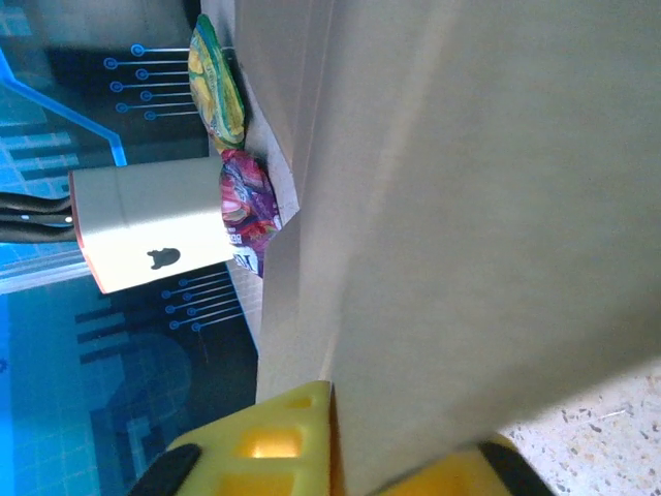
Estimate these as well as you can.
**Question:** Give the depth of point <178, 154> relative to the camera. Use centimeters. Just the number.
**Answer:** 74.3

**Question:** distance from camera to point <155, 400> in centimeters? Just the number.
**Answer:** 71.8

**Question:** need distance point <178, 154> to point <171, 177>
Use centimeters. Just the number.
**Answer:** 24.3

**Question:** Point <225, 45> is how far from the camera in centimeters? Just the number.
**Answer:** 45.0

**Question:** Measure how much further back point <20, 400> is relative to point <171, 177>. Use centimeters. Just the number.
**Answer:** 15.0

